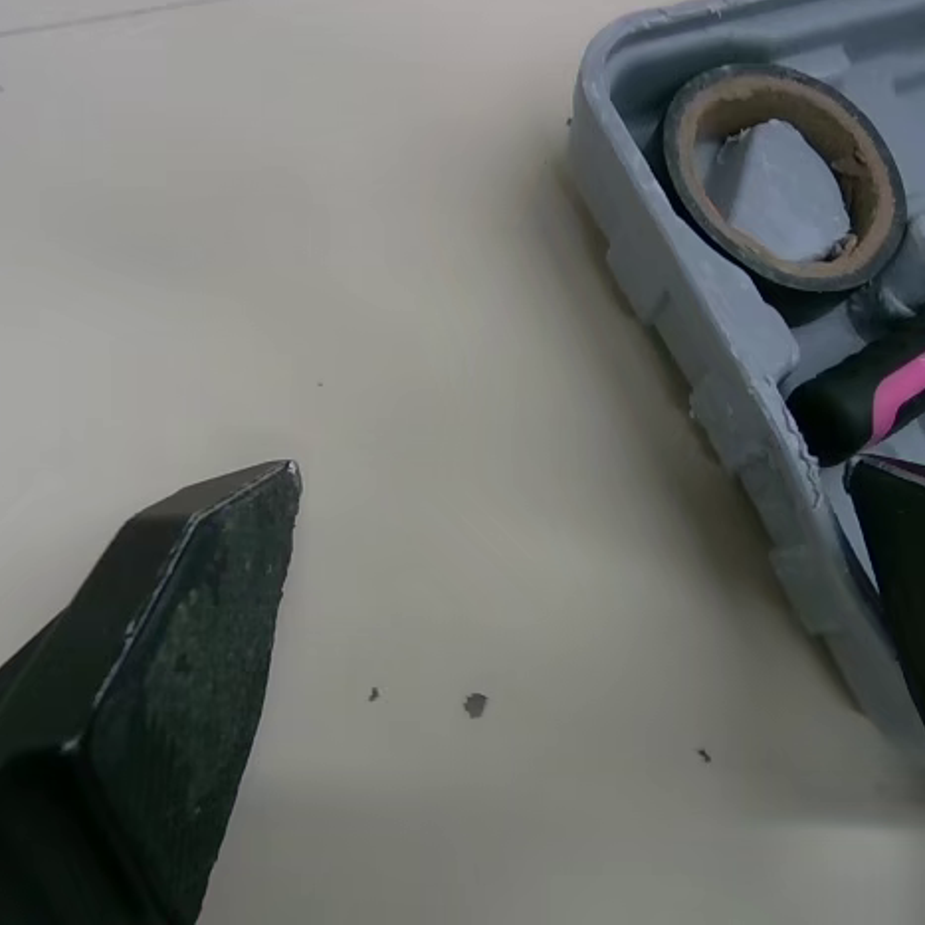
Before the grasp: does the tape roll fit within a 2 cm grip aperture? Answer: no
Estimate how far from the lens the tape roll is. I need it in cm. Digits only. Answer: 11.6
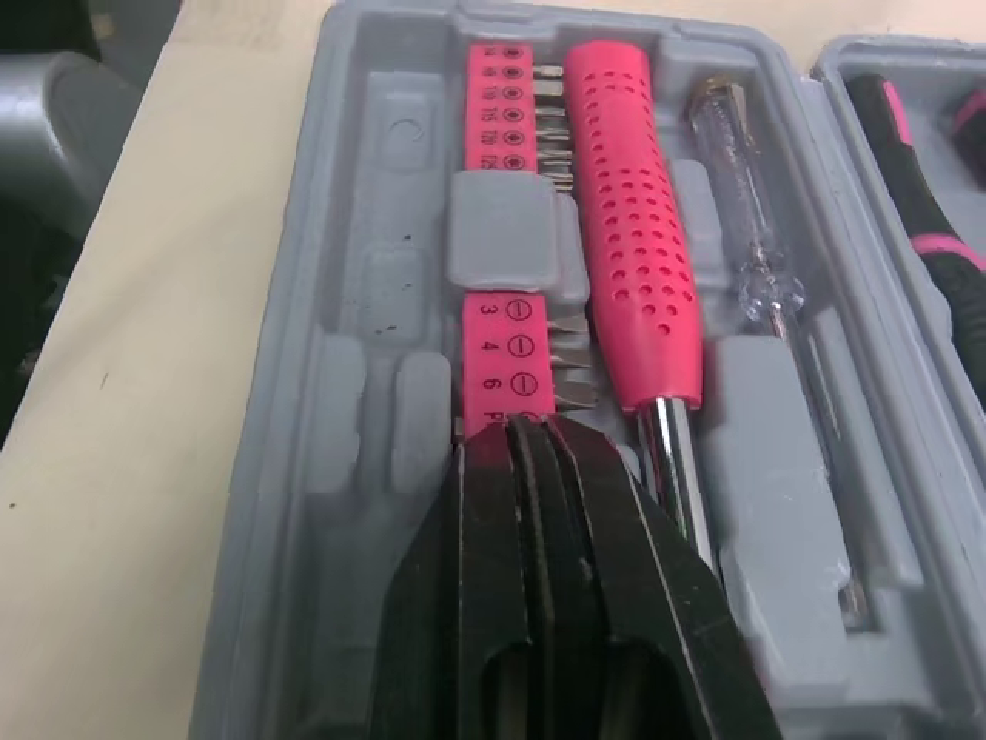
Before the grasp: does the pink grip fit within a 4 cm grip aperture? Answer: yes
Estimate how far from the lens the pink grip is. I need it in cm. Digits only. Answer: 12.4
